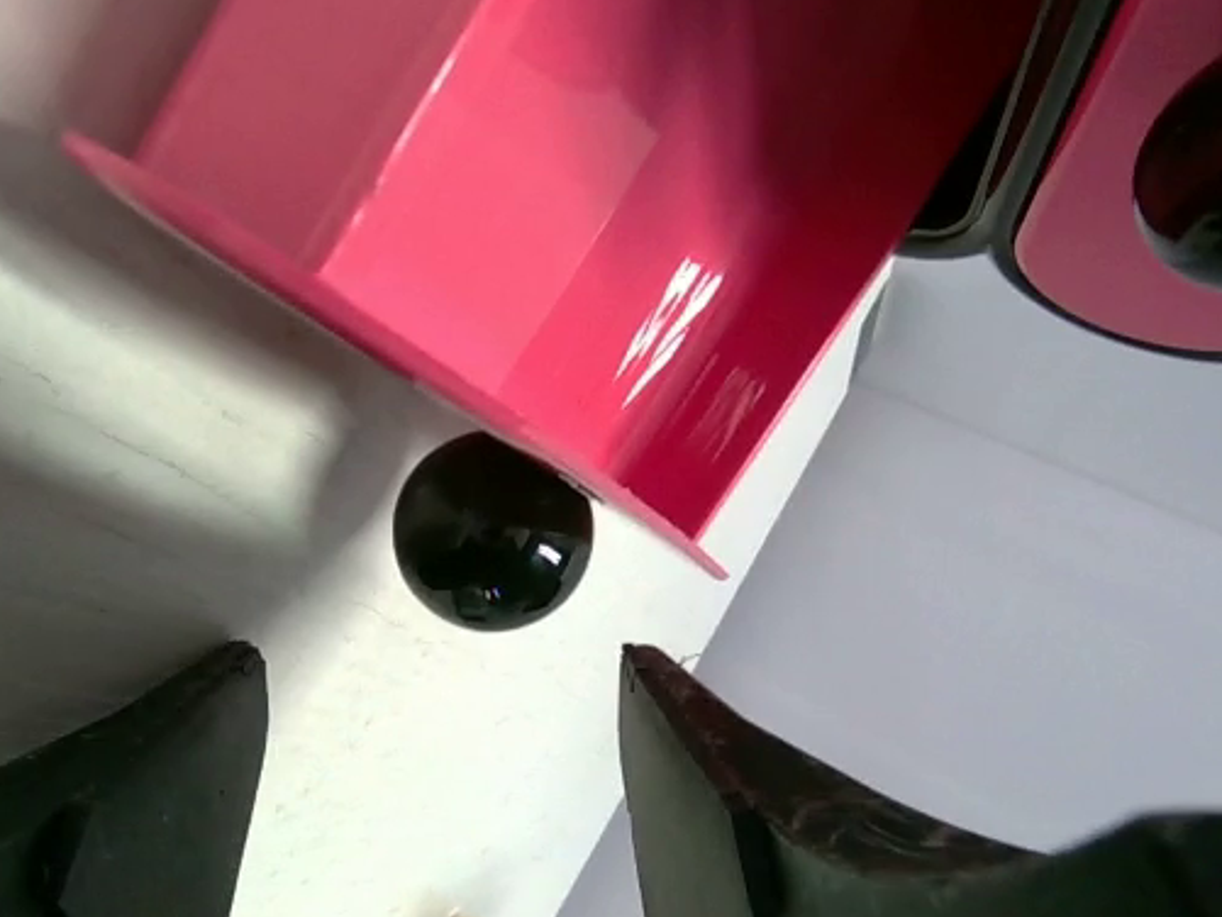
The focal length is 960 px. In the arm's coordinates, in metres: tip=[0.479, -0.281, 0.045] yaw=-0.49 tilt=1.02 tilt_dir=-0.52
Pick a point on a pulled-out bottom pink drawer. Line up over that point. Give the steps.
Pulled-out bottom pink drawer: pixel (515, 181)
Going straight down, the gripper lands at: (309, 593)
Gap right in the image ≈ 0.050 m
Gap up in the image ≈ 0.051 m
Image right, in the arm's axes = (cos(yaw), sin(yaw)) = (cos(-0.49), sin(-0.49)) = (0.882, -0.471)
Image up, in the arm's axes = (-sin(yaw), cos(yaw)) = (0.471, 0.882)
Move = gap right · image right + gap up · image up = 0.050 · (0.882, -0.471) + 0.051 · (0.471, 0.882) = (0.068, 0.021) m
New position = tip + move = (0.479, -0.281) + (0.068, 0.021) = (0.547, -0.260) m
Distance to move = √(0.068² + 0.021²) = 0.071 m
Lined up already (within 0.02 m)? 0.071 ≥ 0.02, so no
